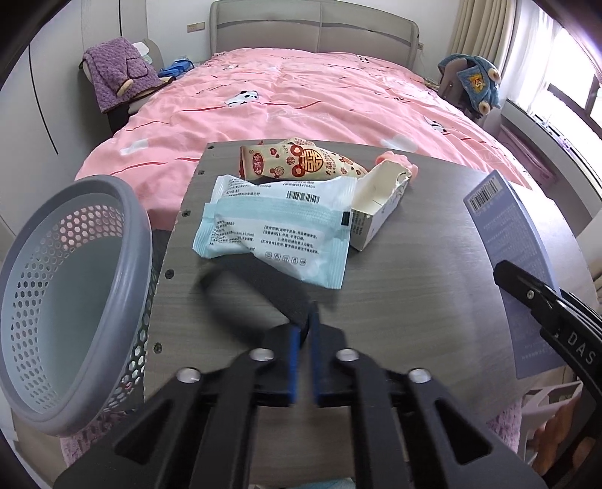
The depth at the grey perforated basket at pixel column 141, row 222 is 143 millimetres.
Comparing how far the pale blue wipes packet at pixel column 278, row 233 and the red-and-cream snack bag at pixel column 301, row 161 are from the camera, the nearer is the pale blue wipes packet.
The photo places the grey wood table at pixel column 414, row 301 at a depth of 150 millimetres.
As for the spot at column 193, row 144 and the pink cover at pixel column 320, row 94, the farther away is the pink cover at pixel column 320, row 94.
